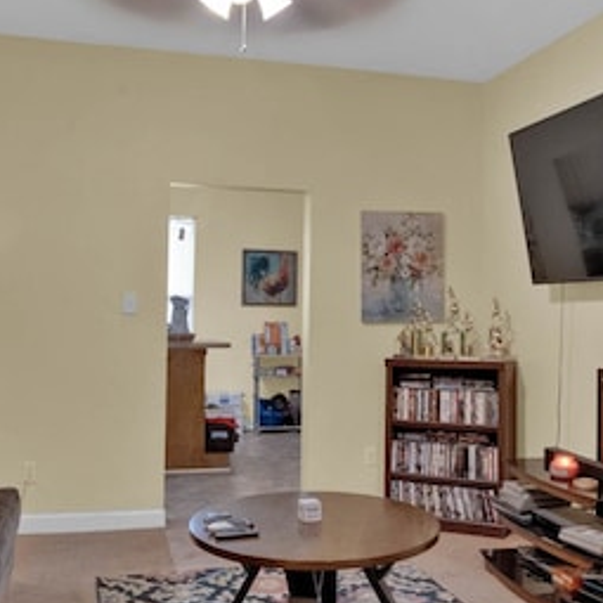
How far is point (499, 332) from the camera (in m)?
4.738
